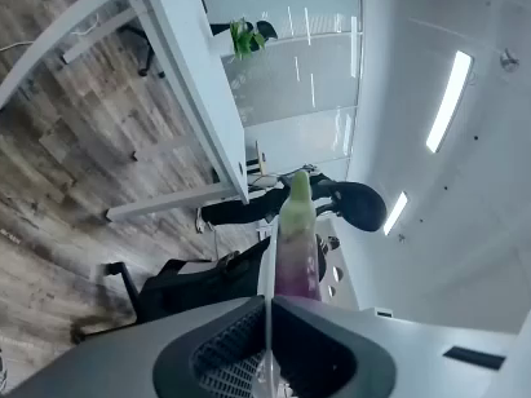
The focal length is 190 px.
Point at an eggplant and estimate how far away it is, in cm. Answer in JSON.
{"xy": [296, 240], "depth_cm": 13.0}
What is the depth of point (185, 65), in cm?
40.3
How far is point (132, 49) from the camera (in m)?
1.190
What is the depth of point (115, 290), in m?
0.826
